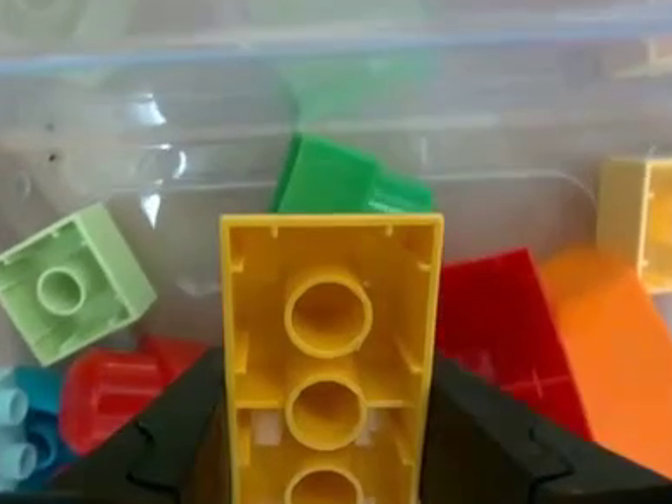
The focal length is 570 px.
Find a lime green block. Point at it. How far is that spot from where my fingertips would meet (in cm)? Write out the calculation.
Where the fingertips would meet: at (328, 377), depth ≈ 10.9 cm
Lime green block: at (66, 280), depth ≈ 15.2 cm
Ahead = object depth - fingertip depth = 15.2 - 10.9 = 4.3 cm
Right of the fingertips ≈ -6.6 cm
Down from the fingertips ≈ -1.9 cm
Straight-line distance = √(ahead² + right² + down²) = √(4.3² + (-6.6)² + (-1.9)²) = 8.1 cm
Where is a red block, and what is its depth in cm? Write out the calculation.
Location: (117, 379)
Opposite edges: (60, 429), (161, 339)
Apparent size = √((161 - 60)² + (429 - 339)²) = 135 px
Physical size ≈ 3.5 cm
Distance = focal length · physical size / apparent size = 570 · 3.5 / 135 = 14.8 cm
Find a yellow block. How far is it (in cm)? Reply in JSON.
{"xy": [330, 275], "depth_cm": 8.2}
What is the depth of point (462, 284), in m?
0.13
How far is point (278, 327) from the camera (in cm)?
8.9
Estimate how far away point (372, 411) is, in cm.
9.4
